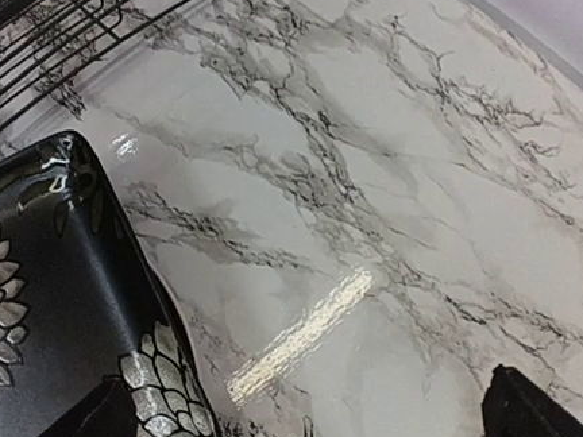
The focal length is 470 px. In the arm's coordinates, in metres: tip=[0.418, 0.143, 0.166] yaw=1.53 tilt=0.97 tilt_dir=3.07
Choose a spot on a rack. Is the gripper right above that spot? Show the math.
Rack: at (61, 2)
Where the gripper would land: (290, 406)
Error right in the image ≈ -0.217 m
Error up in the image ≈ 0.320 m
Image right, in the arm's axes = (cos(yaw), sin(yaw)) = (cos(1.53), sin(1.53)) = (0.041, 0.999)
Image up, in the arm's axes = (-sin(yaw), cos(yaw)) = (-0.999, 0.041)
Move = error right * image right + error up * image up = -0.217 * (0.041, 0.999) + 0.320 * (-0.999, 0.041) = (-0.329, -0.204) m
Goal = tip + move = (0.418, 0.143) + (-0.329, -0.204) = (0.089, -0.061) m
Length of the move = sqrt((-0.329)^2 + (-0.204)^2) = 0.387 m
Lined up (within 0.02 m)? 0.387 >= 0.02, so no
